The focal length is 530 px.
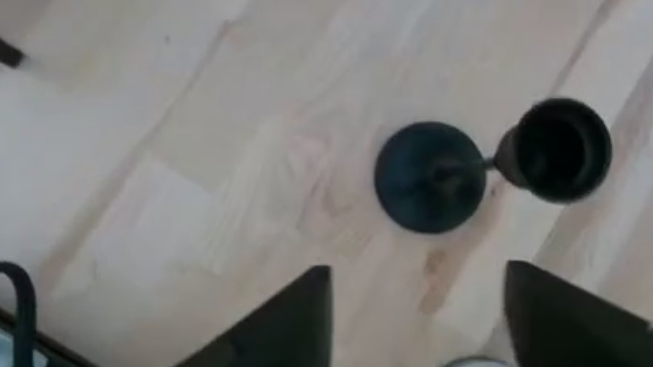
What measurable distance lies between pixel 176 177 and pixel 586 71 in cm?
26.6

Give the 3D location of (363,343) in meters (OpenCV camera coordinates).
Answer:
(0.023, 0.096, 0.318)

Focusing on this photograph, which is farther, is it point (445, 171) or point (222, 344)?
point (445, 171)

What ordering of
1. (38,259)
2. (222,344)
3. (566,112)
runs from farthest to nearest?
(38,259)
(566,112)
(222,344)

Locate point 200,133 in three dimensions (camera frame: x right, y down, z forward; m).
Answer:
(-0.073, -0.030, 0.321)

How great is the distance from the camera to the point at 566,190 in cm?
16.7

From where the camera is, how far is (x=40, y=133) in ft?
1.040

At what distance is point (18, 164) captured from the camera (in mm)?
316

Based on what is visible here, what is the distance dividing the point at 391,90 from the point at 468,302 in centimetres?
13.9

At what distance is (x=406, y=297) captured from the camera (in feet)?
1.052

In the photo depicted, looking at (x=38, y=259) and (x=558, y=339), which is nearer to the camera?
(x=558, y=339)

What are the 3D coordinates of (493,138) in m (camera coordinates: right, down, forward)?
(0.105, -0.028, 0.328)

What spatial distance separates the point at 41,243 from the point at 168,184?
0.078 meters

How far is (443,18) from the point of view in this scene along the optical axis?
330 mm

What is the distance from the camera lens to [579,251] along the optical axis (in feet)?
1.070

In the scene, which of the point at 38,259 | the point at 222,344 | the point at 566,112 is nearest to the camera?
the point at 222,344

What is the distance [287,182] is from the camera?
321 mm

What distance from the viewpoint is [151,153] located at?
31.9 cm

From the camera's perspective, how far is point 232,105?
0.322 metres

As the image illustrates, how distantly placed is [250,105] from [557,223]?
0.204 m

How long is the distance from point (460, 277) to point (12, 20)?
305 millimetres

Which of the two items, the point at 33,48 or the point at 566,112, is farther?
the point at 33,48
